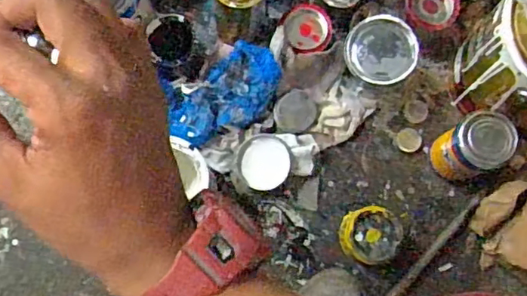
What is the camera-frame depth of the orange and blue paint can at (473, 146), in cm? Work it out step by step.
Edges: (430, 146), (518, 146)
Physical size across the view ≈ 11.8 cm
Size in the image = 518 − 430 = 88 px
Focal length ≈ 550 px
Depth = focal length × physical size / size in the image = 550 × 11.8 / 88 = 73.8 cm
